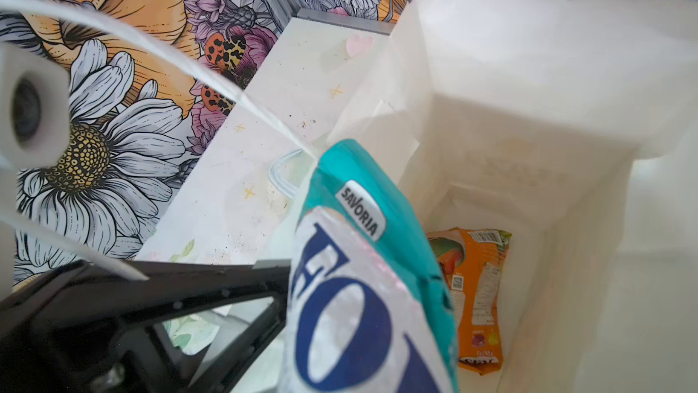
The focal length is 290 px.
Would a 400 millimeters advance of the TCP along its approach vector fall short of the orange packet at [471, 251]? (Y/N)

N

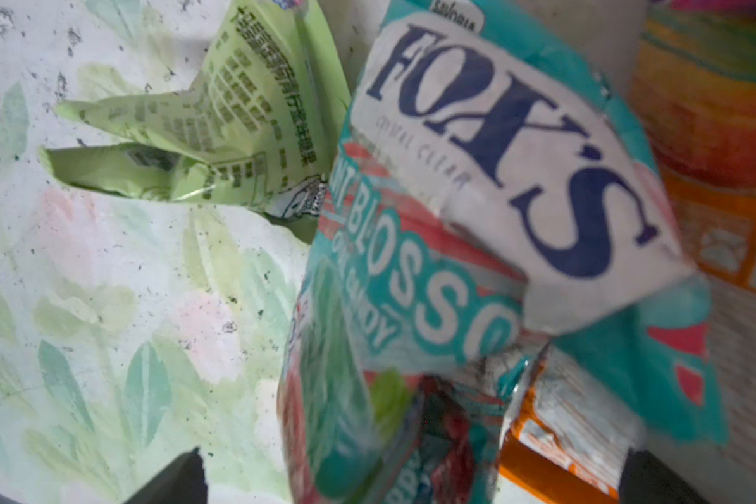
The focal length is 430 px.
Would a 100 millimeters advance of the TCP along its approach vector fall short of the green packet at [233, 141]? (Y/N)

N

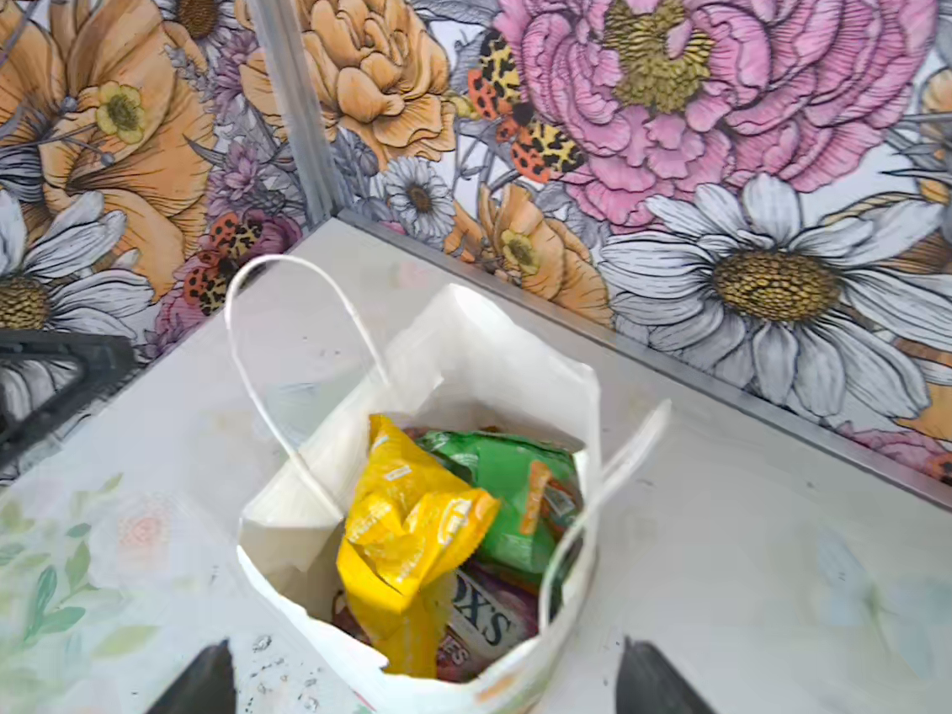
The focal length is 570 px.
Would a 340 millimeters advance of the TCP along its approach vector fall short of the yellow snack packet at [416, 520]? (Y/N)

N

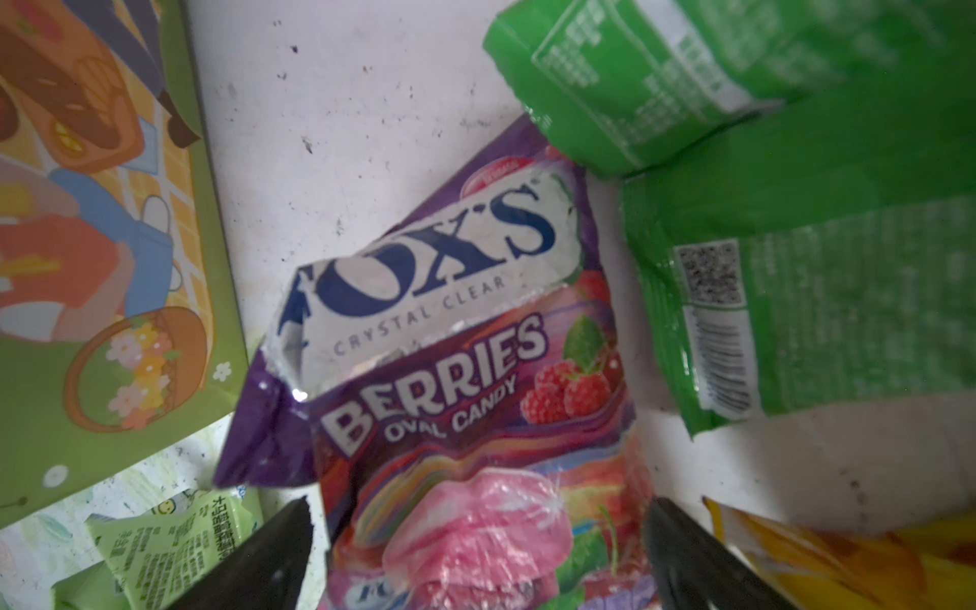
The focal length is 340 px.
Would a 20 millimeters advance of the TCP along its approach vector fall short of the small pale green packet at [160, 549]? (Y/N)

Y

